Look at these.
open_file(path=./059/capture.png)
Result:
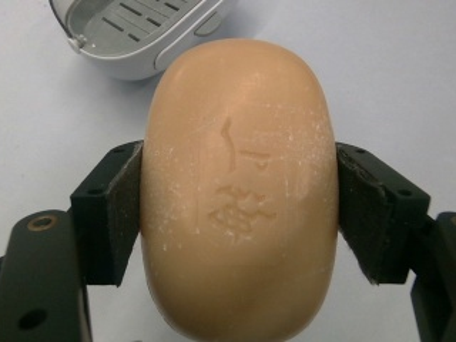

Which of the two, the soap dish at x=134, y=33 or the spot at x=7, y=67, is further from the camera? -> spot at x=7, y=67
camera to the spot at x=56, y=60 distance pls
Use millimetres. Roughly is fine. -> 232
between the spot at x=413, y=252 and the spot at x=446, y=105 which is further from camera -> spot at x=446, y=105
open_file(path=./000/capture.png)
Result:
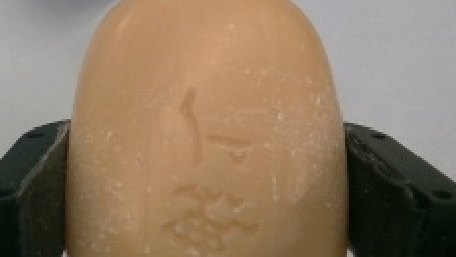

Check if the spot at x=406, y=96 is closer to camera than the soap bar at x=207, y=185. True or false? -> false
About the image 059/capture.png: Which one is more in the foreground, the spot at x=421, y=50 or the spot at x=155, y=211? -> spot at x=155, y=211
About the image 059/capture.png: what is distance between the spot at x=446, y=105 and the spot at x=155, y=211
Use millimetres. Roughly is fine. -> 232
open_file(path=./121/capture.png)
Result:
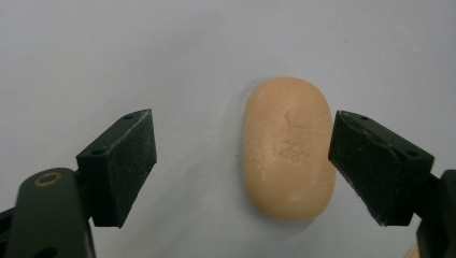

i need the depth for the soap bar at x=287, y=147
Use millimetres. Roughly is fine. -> 137
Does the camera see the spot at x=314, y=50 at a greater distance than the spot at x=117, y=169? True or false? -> true
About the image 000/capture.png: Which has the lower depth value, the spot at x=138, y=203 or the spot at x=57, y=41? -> spot at x=138, y=203
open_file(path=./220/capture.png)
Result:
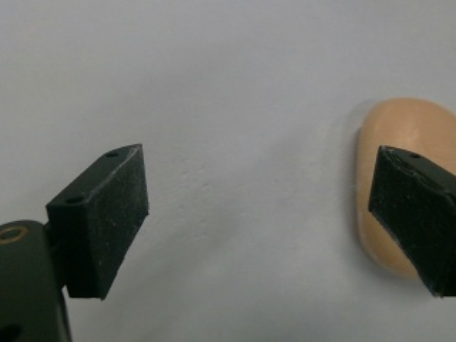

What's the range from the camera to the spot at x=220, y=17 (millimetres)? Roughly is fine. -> 199
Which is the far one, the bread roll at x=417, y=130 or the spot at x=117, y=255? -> bread roll at x=417, y=130
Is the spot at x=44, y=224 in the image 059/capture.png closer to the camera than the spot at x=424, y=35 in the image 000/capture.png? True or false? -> true
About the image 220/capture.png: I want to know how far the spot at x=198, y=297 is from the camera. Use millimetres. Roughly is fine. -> 136
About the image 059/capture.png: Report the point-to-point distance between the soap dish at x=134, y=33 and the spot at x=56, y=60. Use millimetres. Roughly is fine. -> 78
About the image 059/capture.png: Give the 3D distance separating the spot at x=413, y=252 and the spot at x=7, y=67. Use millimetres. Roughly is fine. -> 282
